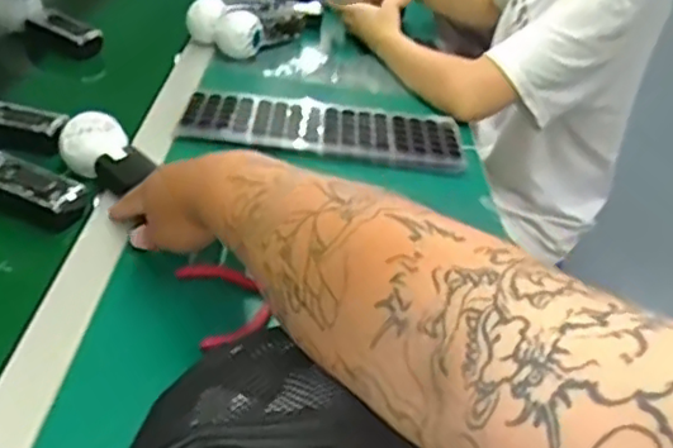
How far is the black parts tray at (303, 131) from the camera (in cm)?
84.1
